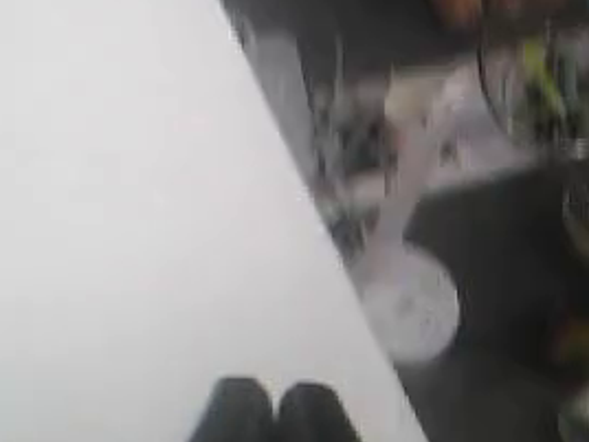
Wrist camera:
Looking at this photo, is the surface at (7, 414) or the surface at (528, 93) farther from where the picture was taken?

surface at (528, 93)

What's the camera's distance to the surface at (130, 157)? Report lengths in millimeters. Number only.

475

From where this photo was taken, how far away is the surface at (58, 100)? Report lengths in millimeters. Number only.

488

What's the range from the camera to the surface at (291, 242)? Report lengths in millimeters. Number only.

459

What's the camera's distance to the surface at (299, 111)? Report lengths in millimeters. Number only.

1356

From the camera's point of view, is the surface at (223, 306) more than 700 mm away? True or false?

false

